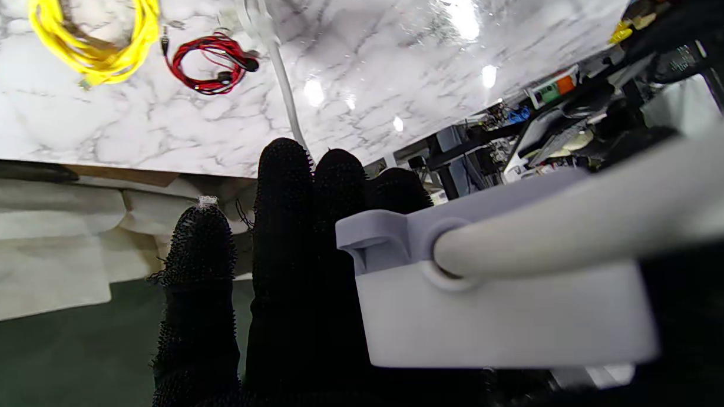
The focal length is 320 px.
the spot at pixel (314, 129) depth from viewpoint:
22.2 inches.
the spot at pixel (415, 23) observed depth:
14.6 inches.
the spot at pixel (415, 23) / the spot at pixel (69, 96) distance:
14.3 inches.
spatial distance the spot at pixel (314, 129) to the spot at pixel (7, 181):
23.1 inches.
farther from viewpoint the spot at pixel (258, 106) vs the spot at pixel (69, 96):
The spot at pixel (258, 106).
